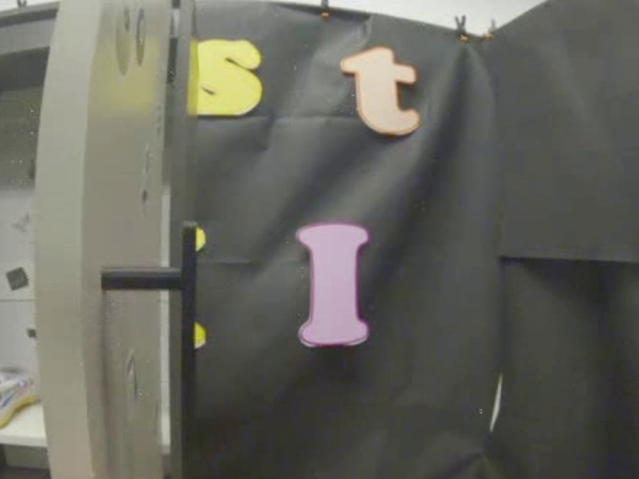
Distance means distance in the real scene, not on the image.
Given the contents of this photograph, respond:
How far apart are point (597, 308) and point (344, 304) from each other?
543 mm

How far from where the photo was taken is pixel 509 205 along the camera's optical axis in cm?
102.6

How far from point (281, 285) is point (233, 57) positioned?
24.52 inches

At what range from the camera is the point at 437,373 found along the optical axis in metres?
1.031

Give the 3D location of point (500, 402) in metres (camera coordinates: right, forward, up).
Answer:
(0.454, 1.000, -0.414)

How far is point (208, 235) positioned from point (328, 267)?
266 mm

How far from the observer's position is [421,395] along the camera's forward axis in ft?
3.363

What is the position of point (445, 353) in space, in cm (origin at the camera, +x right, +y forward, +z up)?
(30.1, 103.5, -28.7)

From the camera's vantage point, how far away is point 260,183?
999 millimetres

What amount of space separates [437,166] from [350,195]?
0.767ft

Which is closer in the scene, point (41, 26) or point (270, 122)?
point (41, 26)

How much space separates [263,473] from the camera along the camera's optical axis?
95.4cm

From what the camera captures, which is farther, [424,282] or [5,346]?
[424,282]

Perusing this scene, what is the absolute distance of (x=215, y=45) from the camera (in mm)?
1014

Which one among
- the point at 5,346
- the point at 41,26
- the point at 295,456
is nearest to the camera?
the point at 41,26

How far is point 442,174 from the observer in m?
1.082

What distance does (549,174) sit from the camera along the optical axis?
89.7 centimetres

